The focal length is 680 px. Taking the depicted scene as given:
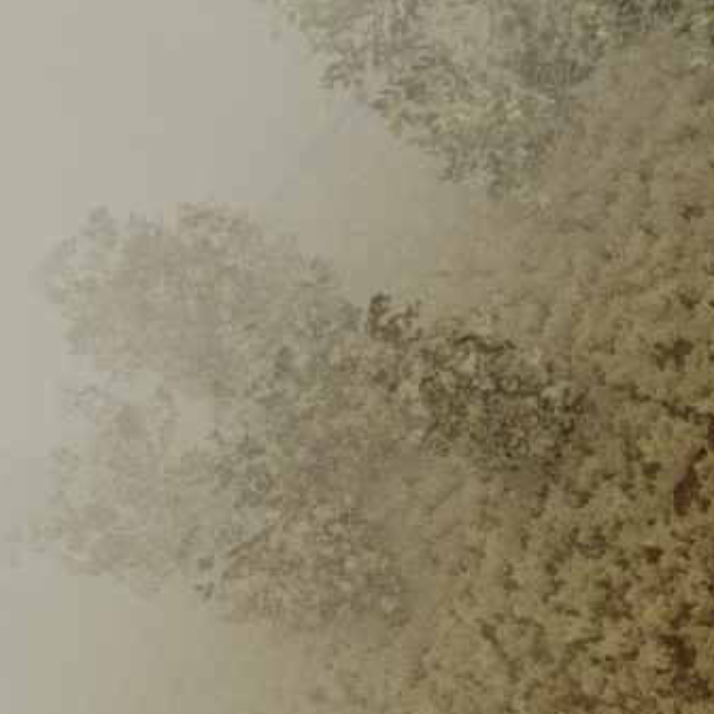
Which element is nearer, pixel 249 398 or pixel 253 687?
pixel 249 398

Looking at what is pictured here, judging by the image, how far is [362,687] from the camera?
12184 millimetres

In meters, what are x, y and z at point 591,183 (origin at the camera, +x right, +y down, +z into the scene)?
(5.22, -3.73, 14.98)

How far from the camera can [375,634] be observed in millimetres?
12476

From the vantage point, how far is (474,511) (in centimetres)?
1232

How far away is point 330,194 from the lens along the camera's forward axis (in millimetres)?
29394

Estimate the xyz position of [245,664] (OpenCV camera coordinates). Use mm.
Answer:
(-2598, 7344, 15784)

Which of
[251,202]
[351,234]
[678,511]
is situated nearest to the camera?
[678,511]

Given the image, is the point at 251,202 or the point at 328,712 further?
the point at 251,202

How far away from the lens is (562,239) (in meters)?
14.7

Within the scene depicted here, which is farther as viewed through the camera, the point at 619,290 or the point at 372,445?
the point at 372,445

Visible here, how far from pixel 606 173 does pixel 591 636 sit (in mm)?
10064

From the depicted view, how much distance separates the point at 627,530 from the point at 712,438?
1.83 m

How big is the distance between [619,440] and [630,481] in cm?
69

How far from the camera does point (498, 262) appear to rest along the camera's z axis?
16483 millimetres

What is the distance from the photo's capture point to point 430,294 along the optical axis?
18.2 metres

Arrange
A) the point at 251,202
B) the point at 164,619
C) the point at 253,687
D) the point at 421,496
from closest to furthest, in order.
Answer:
the point at 421,496, the point at 253,687, the point at 164,619, the point at 251,202

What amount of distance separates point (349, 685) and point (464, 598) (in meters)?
3.56
